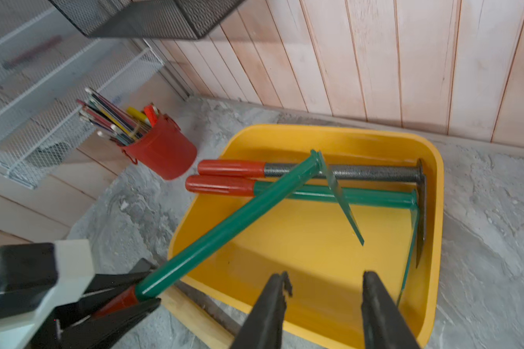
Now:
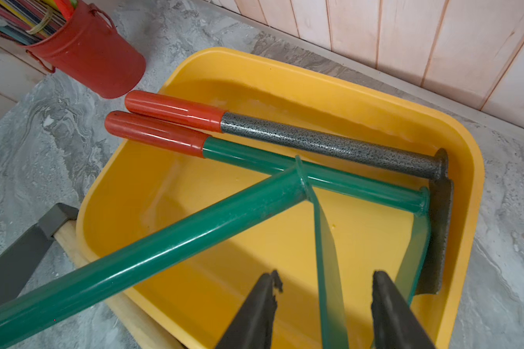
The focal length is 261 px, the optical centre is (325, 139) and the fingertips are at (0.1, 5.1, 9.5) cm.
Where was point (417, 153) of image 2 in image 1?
[402, 166]
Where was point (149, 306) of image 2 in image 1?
[227, 298]
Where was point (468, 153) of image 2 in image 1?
[432, 156]
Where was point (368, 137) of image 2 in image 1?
[367, 162]
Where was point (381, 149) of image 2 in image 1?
[376, 167]
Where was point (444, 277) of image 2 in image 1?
[426, 249]
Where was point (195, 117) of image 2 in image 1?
[246, 169]
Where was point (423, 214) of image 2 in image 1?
[414, 208]
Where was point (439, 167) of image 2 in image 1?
[418, 171]
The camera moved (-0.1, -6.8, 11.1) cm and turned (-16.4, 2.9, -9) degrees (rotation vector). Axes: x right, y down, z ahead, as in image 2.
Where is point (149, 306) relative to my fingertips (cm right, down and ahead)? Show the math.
Match in image 1: (227, 298)
Lens distortion: small
Without the rotation = (227, 298) rotated by (16.4, -2.9, 9) degrees = (207, 195)
Shift in y = 195 - 306 = -111 px
Pixels from centre = 195 - 139 = 56 px
Depth = (focal length * move down - pixels from centre * move ahead) / shift = (261 * (-6.8) - 56 * 11.1) / (-111) = (-1774.8 - 621.6) / (-111) = -2396.4 / (-111) = 21.6 cm
Right of the camera: about -14.6 cm
Down from the camera: about 13.0 cm
From the fingertips = (right, down, depth) - fingertips = (-14.6, 13.0, 21.6) - (0.1, 5.1, 9.5) = (-14.7, 7.9, 12.1) cm
Between the fingers? no
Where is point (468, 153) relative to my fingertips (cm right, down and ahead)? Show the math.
Match in image 1: (432, 156)
Lens distortion: small
Without the rotation = (432, 156) rotated by (16.4, -2.9, 9) degrees = (420, 97)
Shift in y = 97 - 153 = -56 px
Pixels from centre = 97 - 139 = -42 px
Depth = (focal length * move down - pixels from centre * move ahead) / shift = (261 * (-6.8) - (-42) * 11.1) / (-56) = (-1774.8 - (-466.2)) / (-56) = -1308.6 / (-56) = 23.4 cm
Right of the camera = (x - centre x) * depth / focal length = (468 - 325) * 23.4 / 261 = 12.8 cm
Down from the camera = (y - centre y) * depth / focal length = (153 - 139) * 23.4 / 261 = 1.3 cm
From the fingertips = (right, down, depth) - fingertips = (12.8, 1.3, 23.4) - (0.1, 5.1, 9.5) = (12.7, -3.8, 13.9) cm
Between the fingers? no
